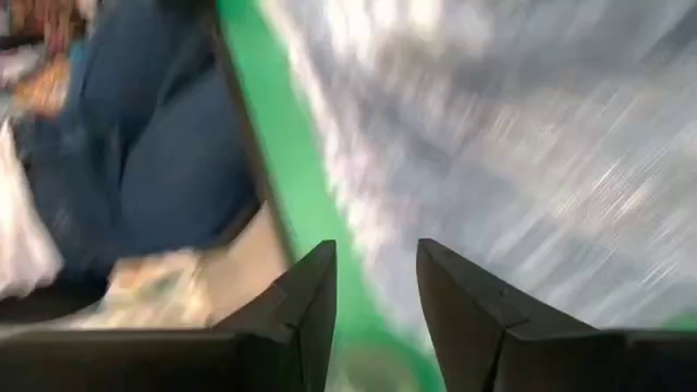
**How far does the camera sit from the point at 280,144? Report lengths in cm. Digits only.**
30.4

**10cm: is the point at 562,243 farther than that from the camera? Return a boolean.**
True

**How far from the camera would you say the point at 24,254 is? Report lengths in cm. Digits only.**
53.7

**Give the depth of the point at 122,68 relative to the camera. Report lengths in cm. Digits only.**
55.6

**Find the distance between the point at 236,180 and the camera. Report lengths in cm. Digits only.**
53.5

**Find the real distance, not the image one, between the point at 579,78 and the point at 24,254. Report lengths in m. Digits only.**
0.727

